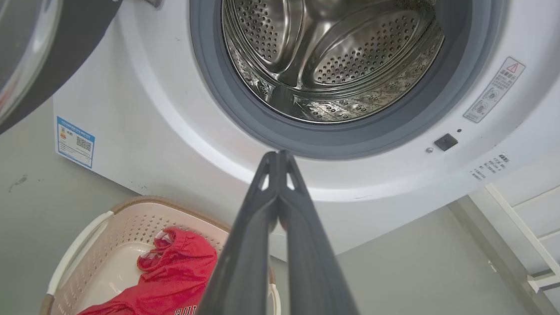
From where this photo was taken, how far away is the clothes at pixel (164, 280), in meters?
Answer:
0.426 m
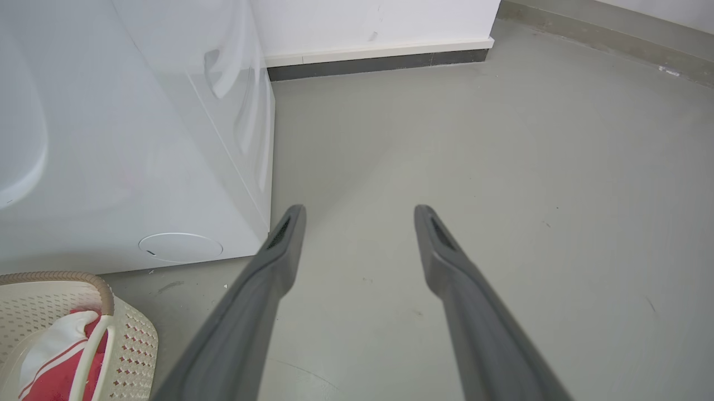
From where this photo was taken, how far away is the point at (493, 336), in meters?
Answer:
0.064 m
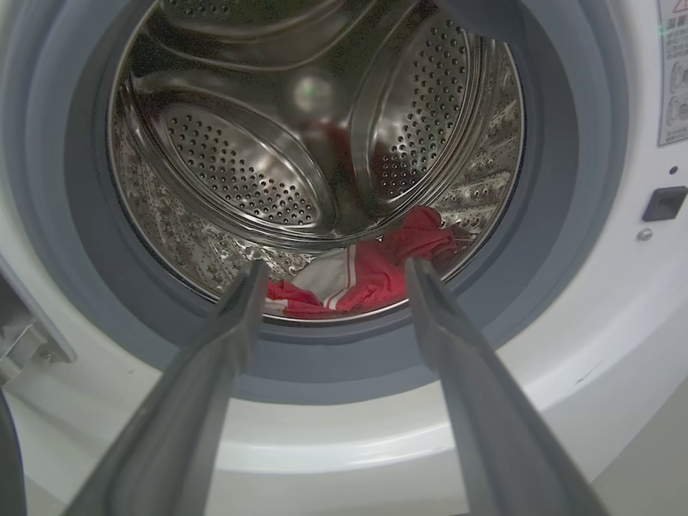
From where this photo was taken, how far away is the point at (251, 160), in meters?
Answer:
0.574 m
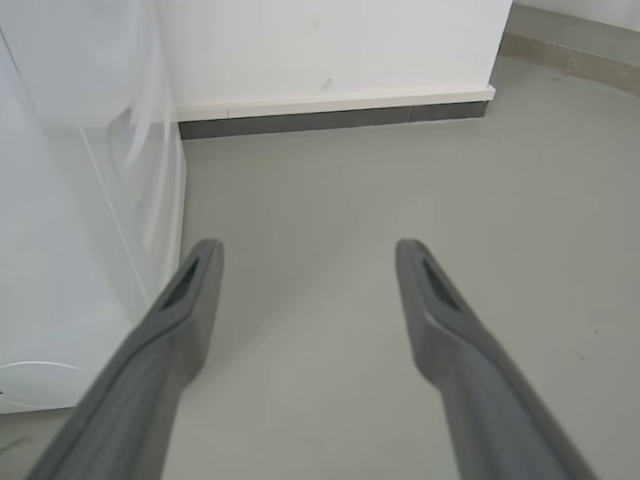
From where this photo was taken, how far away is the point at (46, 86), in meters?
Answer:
0.258 m
